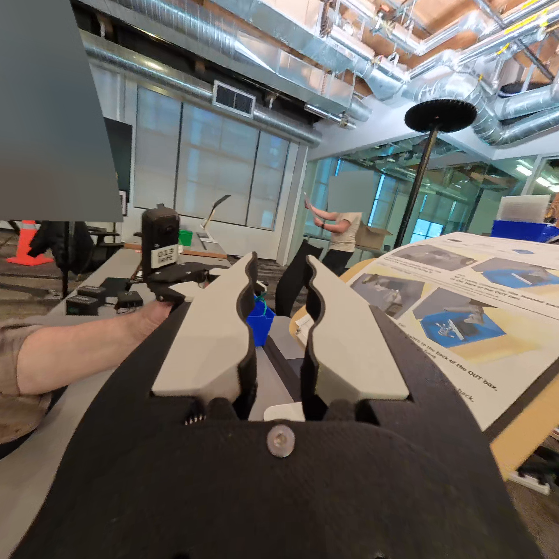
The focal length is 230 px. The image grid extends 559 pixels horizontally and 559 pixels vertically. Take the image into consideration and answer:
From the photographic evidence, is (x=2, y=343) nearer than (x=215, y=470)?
No

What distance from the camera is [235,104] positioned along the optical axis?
12.870 feet

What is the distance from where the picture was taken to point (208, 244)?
2303 millimetres

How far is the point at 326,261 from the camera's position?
2760 mm

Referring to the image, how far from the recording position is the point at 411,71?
254.4 centimetres

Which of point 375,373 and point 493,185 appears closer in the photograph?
point 375,373

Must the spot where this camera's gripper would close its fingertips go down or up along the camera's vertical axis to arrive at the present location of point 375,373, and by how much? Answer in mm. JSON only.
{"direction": "down", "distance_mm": 42}

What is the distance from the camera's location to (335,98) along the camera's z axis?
3.22m

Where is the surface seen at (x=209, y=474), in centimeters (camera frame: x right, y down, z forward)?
(-1.3, 3.7, 4.5)

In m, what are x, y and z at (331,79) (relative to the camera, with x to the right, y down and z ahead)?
(0.692, -2.660, 3.121)

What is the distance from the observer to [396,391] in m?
0.06

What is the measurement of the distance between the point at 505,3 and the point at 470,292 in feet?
12.04

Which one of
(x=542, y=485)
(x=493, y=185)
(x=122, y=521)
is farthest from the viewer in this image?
(x=493, y=185)

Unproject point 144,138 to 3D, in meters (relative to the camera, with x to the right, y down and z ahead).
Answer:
(-2.475, -2.576, 4.292)

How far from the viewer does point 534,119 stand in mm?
2482

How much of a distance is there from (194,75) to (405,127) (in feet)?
11.73

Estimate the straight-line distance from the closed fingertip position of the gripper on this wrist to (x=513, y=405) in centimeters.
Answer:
25.3

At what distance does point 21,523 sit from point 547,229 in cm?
179.5

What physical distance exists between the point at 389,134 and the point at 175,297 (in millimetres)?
3957

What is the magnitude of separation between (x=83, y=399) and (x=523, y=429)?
1.930ft

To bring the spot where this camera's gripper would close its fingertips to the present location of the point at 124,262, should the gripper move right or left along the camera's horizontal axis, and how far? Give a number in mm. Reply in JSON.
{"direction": "left", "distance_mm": 928}

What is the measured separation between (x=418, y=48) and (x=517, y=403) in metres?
3.57

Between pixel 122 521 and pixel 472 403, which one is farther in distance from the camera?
pixel 472 403

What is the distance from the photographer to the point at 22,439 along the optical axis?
0.32m

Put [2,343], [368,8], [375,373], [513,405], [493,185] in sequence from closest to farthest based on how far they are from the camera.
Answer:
[375,373] → [513,405] → [2,343] → [368,8] → [493,185]

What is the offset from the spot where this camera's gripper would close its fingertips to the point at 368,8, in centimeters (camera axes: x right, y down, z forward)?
(81.5, -246.6, 199.8)

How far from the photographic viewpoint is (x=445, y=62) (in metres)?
2.27
